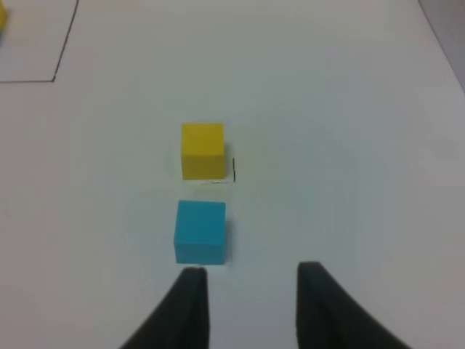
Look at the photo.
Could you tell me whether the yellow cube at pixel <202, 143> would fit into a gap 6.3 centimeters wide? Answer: yes
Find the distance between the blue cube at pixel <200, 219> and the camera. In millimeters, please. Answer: 370 millimeters
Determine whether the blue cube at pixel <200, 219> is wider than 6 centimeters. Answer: no
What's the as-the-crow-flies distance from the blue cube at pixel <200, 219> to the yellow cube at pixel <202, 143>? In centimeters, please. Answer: 8.3 centimeters
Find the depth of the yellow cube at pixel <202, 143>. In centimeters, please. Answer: 41.9 centimeters
